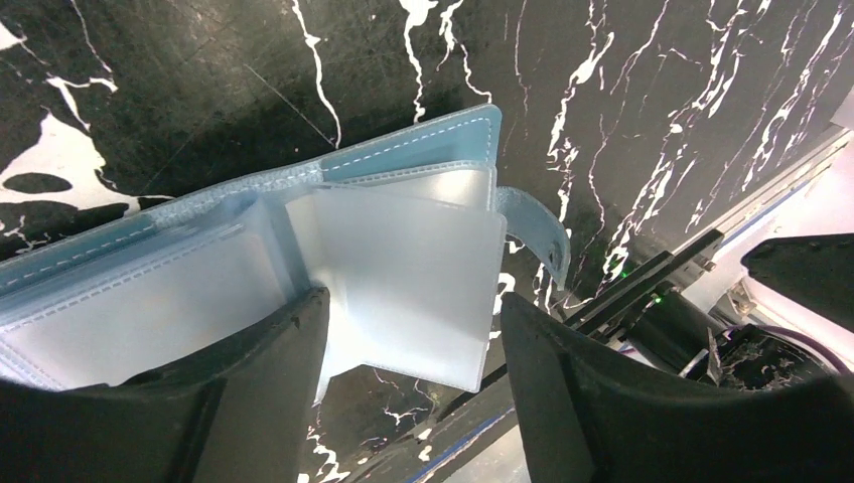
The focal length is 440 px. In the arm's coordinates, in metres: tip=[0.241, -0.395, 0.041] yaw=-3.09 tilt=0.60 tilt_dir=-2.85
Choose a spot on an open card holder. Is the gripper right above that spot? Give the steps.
Open card holder: pixel (414, 152)
Where the gripper would land: (412, 297)
Gap right in the image ≈ 0.010 m
Gap up in the image ≈ 0.047 m
Image right, in the arm's axes = (cos(yaw), sin(yaw)) = (cos(-3.09), sin(-3.09)) = (-0.999, -0.052)
Image up, in the arm's axes = (-sin(yaw), cos(yaw)) = (0.052, -0.999)
Move = gap right × image right + gap up × image up = 0.010 × (-0.999, -0.052) + 0.047 × (0.052, -0.999) = (-0.008, -0.047) m
Target = tip + move = (0.241, -0.395) + (-0.008, -0.047) = (0.233, -0.442) m
Length of the move = √((-0.008)² + (-0.047)²) = 0.048 m
Lined up (within 0.02 m)? 0.048 ≥ 0.02, so no
